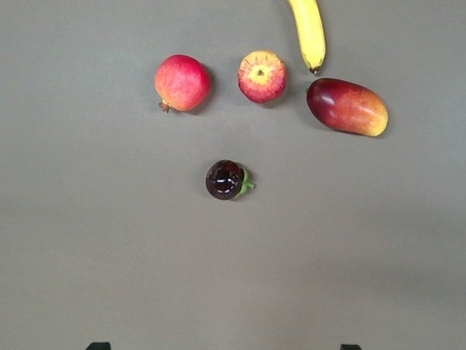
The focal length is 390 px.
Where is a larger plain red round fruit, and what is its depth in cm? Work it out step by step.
Position in the image: (183, 81)
Endpoints: (181, 54), (183, 110)
Span in pixels = sqrt((183 - 181)**2 + (110 - 54)**2) = 56 px
Real span ~ 7.8 cm
Distance from the camera = focal length * real span / span in pixels = 390 * 7.8 / 56 = 54.3 cm
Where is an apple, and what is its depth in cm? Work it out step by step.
Position in the image: (262, 69)
Endpoints: (261, 50), (261, 102)
Span in pixels = 102 - 50 = 52 px
Real span ~ 6.9 cm
Distance from the camera = focal length * real span / span in pixels = 390 * 6.9 / 52 = 51.8 cm
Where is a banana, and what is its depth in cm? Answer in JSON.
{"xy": [309, 31], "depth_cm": 54.6}
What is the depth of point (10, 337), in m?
0.754
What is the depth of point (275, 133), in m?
0.611
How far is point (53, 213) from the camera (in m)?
0.689
